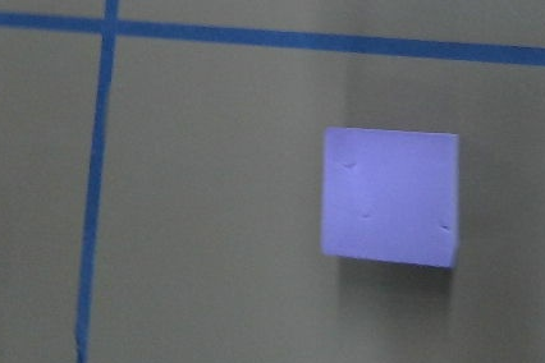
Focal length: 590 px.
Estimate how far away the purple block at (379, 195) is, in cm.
24.7
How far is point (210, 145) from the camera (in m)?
0.333
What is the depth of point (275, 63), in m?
0.327
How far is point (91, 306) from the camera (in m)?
0.345
